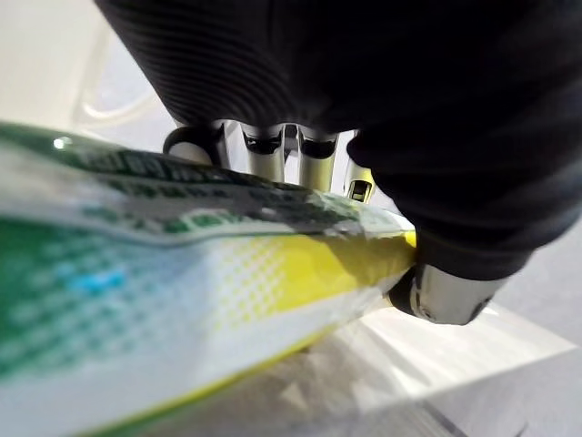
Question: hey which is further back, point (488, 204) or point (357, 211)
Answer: point (357, 211)

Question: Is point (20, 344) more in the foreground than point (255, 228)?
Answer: yep

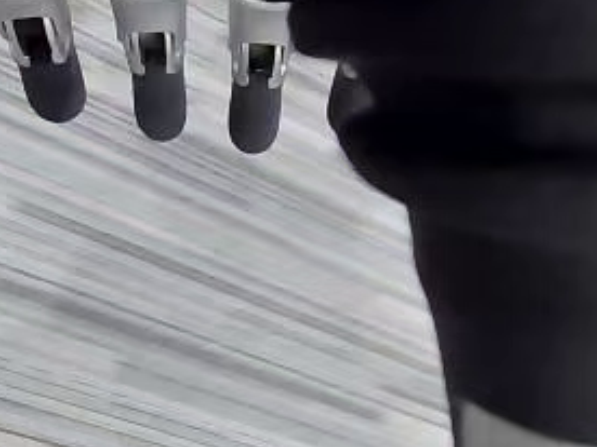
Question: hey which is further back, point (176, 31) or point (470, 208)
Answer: point (176, 31)

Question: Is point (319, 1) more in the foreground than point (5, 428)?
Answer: yep

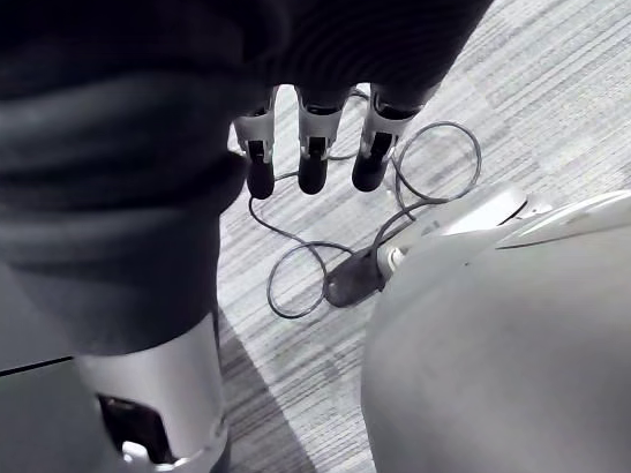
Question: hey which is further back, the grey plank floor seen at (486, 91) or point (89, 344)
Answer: the grey plank floor seen at (486, 91)

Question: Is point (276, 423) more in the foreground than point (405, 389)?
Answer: nope

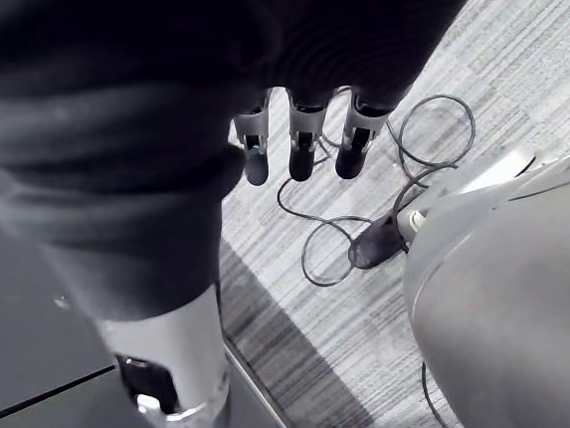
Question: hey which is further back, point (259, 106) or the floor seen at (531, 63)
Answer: the floor seen at (531, 63)

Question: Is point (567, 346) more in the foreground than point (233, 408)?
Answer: yep

